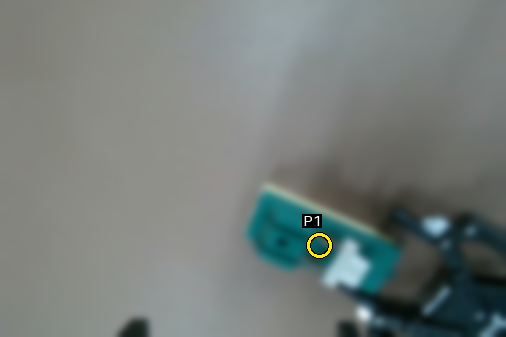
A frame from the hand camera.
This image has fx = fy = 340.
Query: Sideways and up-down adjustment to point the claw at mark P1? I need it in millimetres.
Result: Right 51 millimetres / up 17 millimetres.
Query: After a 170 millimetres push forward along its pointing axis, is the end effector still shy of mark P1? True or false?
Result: False.
